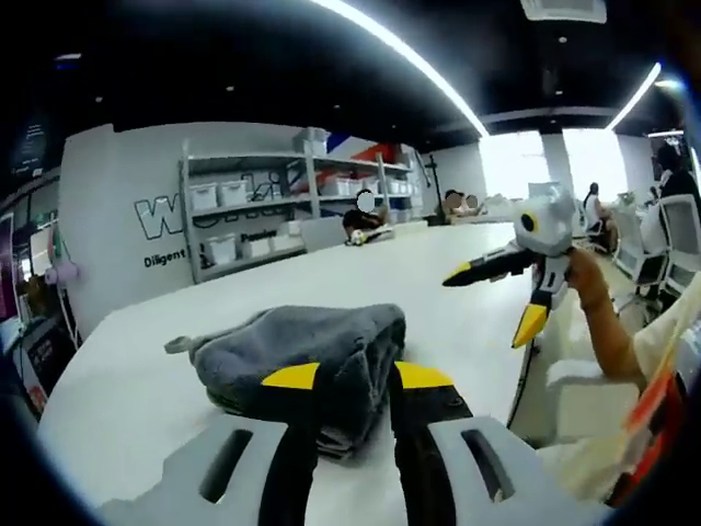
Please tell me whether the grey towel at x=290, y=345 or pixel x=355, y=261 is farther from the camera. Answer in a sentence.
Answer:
Depth comparison of the grey towel at x=290, y=345 and pixel x=355, y=261: the farther is pixel x=355, y=261.
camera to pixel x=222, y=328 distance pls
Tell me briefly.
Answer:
The camera depth at pixel x=222, y=328 is 0.39 metres.
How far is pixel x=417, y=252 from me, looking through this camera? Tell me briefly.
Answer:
Along the camera's viewing axis, pixel x=417, y=252 is 0.87 metres out.
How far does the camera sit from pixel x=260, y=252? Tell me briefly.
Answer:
The depth of pixel x=260, y=252 is 2.34 metres.
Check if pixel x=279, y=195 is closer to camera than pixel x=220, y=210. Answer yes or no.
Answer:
no
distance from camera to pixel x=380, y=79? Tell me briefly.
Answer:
Looking through the camera, pixel x=380, y=79 is about 2.53 metres away.
